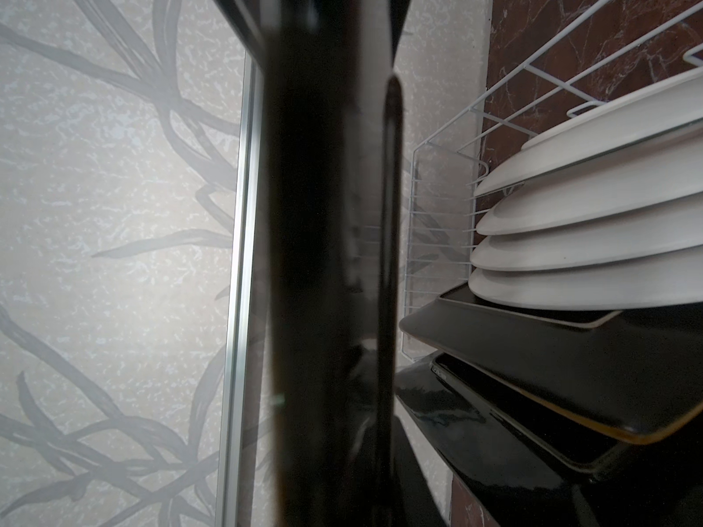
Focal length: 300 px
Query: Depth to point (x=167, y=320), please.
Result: approx. 47cm
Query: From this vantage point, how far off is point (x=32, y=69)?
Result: approx. 42cm
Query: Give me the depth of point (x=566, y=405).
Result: approx. 12cm
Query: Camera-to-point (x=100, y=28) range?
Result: approx. 43cm
